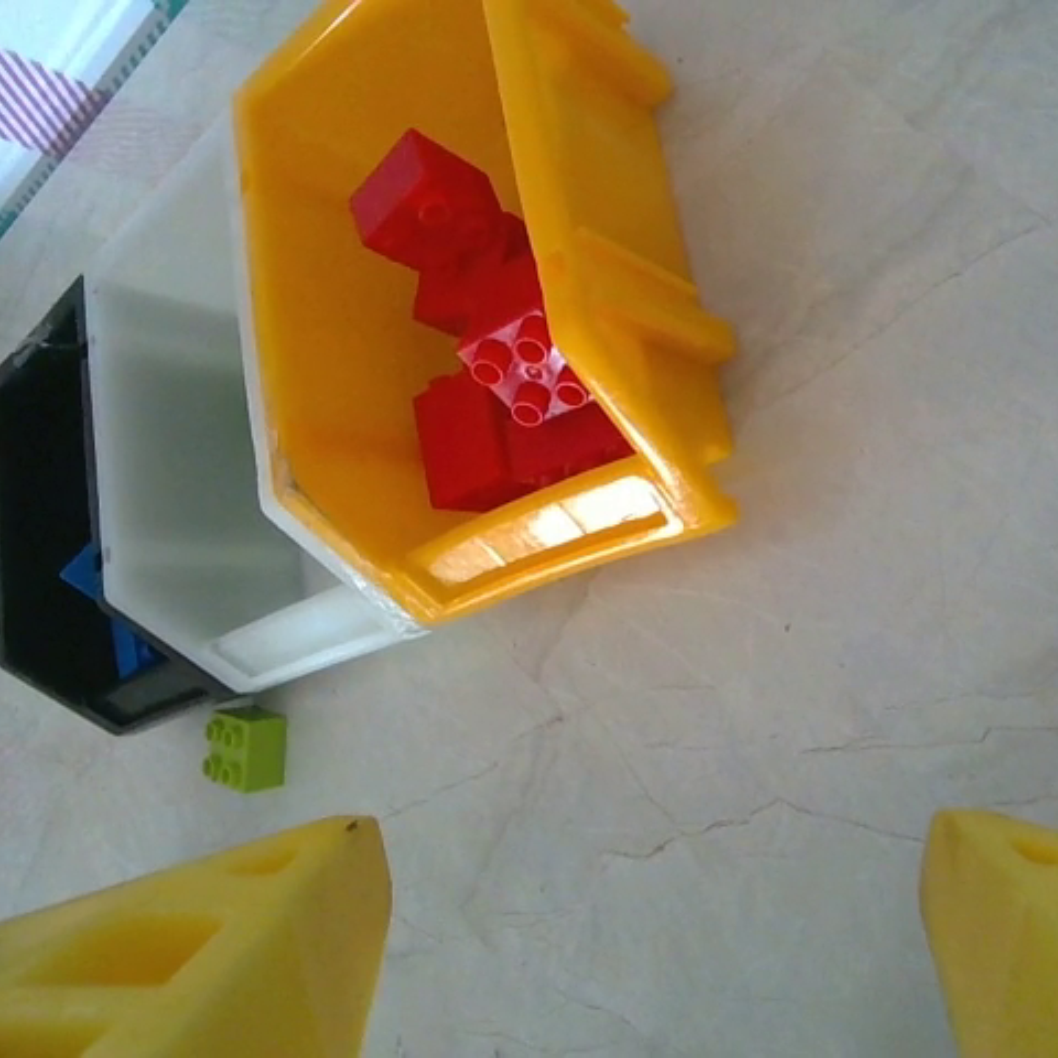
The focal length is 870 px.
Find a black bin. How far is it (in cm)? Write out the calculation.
Position in the image: (31, 552)
Edges: (1, 364), (132, 729)
Span in the image = √((132 - 1)² + (729 - 364)²) = 388 px
Physical span ≈ 18.3 cm
Distance from the camera = focal length · physical span / span in the image = 870 · 18.3 / 388 = 41.0 cm
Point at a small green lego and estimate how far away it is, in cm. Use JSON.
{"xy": [245, 746], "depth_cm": 37.4}
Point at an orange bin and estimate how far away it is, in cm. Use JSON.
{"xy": [602, 265], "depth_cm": 20.2}
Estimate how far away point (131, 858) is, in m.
0.475
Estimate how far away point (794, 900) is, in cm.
23.5
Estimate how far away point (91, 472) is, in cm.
33.5
